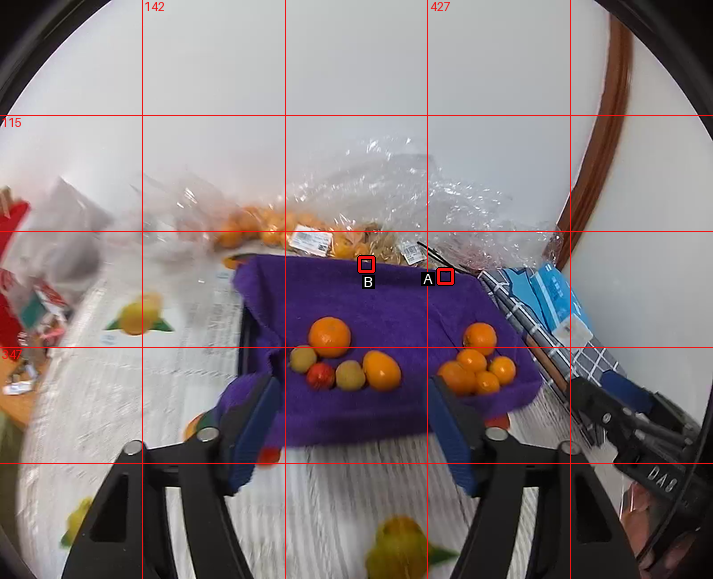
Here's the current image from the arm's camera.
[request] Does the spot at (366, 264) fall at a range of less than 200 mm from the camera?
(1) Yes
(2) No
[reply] 2
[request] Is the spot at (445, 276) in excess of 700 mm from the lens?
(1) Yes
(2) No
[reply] 2
